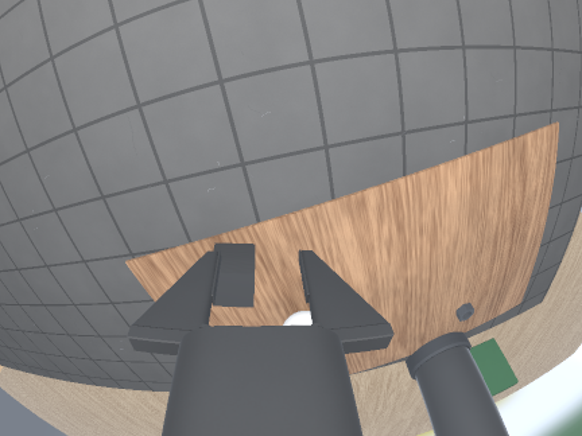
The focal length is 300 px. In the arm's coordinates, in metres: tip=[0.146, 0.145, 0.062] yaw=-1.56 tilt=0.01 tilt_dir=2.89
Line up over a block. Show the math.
Block: at (236, 275)
Where the gripper would land: (259, 188)
Gap right in the picture ≈ -0.015 m
Gap up in the picture ≈ -0.045 m
Picture right, in the arm's axes = (cos(yaw), sin(yaw)) = (cos(-1.56), sin(-1.56)) = (0.011, -1.000)
Picture up, in the arm's axes = (-sin(yaw), cos(yaw)) = (1.000, 0.011)
Move = gap right × picture right + gap up × picture up = -0.015 × (0.011, -1.000) + (-0.045) × (1.000, 0.011) = (-0.045, 0.015) m
New position = tip + move = (0.146, 0.145) + (-0.045, 0.015) = (0.101, 0.160) m
Length of the move = √((-0.045)² + 0.015²) = 0.047 m
Lined up before the move (within 0.02 m)? 0.047 ≥ 0.02, so no
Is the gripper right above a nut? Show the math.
Nut: at (465, 311)
Where the gripper would land: (259, 188)
Gap right in the picture ≈ 0.223 m
Gap up in the picture ≈ -0.143 m
Picture right, in the arm's axes = (cos(yaw), sin(yaw)) = (cos(-1.56), sin(-1.56)) = (0.011, -1.000)
Picture up, in the arm's axes = (-sin(yaw), cos(yaw)) = (1.000, 0.011)
Move = gap right × picture right + gap up × picture up = 0.223 × (0.011, -1.000) + (-0.143) × (1.000, 0.011) = (-0.141, -0.225) m
New position = tip + move = (0.146, 0.145) + (-0.141, -0.225) = (0.005, -0.080) m
Length of the move = √((-0.141)² + (-0.225)²) = 0.266 m
Lined up (within 0.02 m)? 0.266 ≥ 0.02, so no
